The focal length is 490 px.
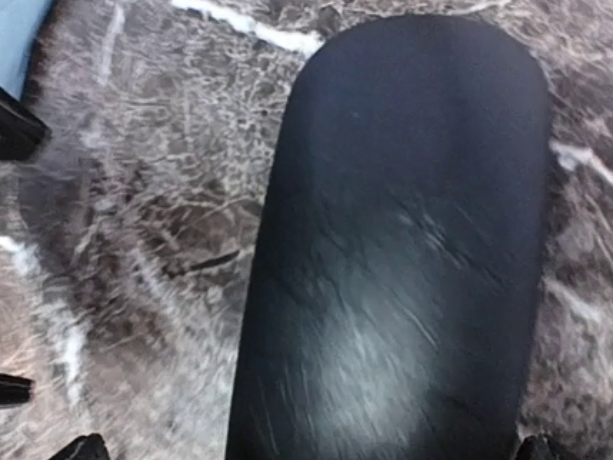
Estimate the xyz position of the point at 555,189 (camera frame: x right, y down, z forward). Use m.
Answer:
(0.063, -0.010, 0.113)

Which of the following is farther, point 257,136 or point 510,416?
point 257,136

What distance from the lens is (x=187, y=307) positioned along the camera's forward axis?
0.140 m

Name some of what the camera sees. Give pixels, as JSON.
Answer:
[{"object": "closed black oblong glasses case", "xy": [396, 293]}]

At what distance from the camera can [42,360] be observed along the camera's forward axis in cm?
15.7

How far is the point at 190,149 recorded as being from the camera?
14.6 centimetres

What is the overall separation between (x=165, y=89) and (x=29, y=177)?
6.8cm

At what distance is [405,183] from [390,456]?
0.051 m

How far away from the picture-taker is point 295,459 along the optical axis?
90 mm

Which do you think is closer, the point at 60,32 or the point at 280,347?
the point at 280,347

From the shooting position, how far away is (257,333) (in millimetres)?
99

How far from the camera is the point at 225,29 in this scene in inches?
5.78

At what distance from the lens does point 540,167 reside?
86mm

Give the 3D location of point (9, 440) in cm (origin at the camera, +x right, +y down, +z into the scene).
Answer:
(-12.0, 8.5, 16.0)

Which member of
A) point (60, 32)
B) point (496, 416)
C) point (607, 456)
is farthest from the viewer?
point (60, 32)

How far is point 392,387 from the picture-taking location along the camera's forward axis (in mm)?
85

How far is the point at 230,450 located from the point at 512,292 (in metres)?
0.067

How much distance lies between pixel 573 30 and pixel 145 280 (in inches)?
5.76
